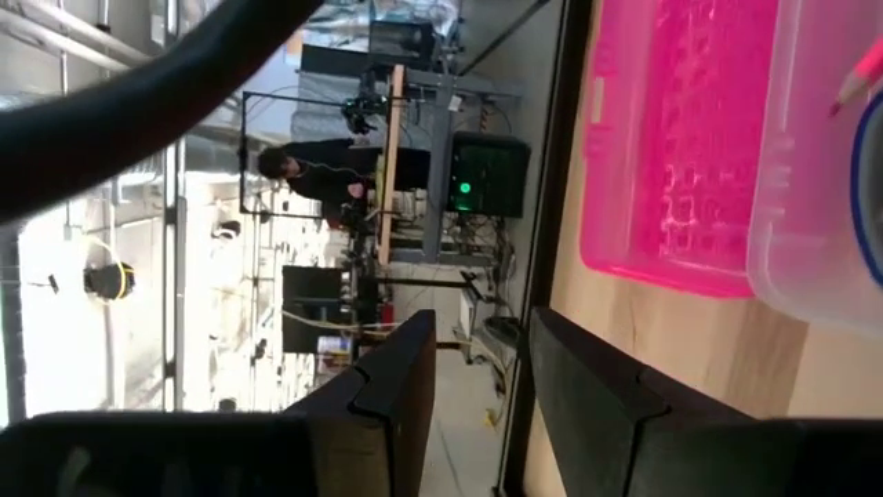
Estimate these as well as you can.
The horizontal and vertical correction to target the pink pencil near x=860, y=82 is 12 cm right and 6 cm up.
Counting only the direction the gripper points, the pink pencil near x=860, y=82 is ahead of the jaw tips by 5 cm.
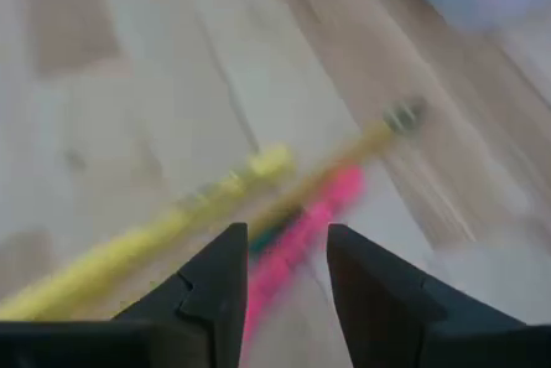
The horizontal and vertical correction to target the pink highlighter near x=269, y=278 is 0 cm left and 4 cm down.
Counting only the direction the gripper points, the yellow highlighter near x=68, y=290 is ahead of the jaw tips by 3 cm.
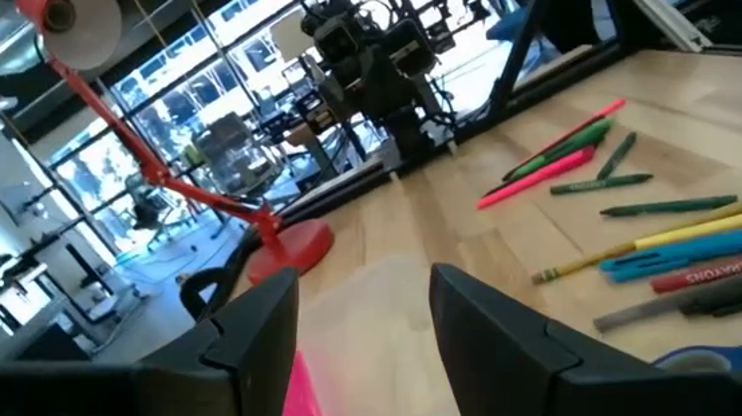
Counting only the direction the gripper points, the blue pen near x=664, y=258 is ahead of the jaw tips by 17 cm.
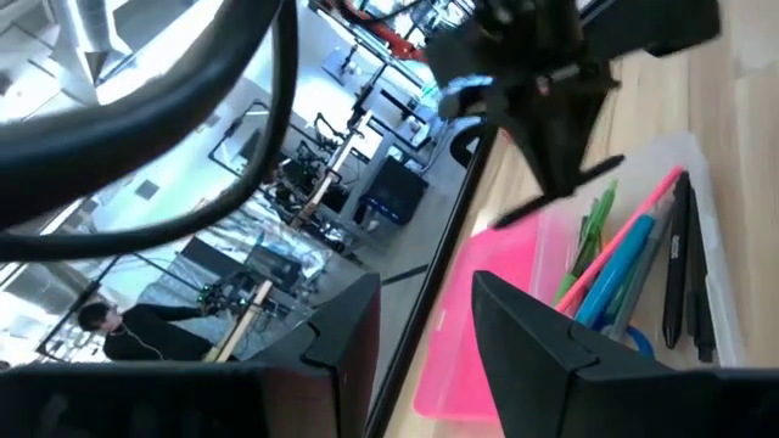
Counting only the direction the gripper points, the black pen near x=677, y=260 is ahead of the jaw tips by 14 cm.
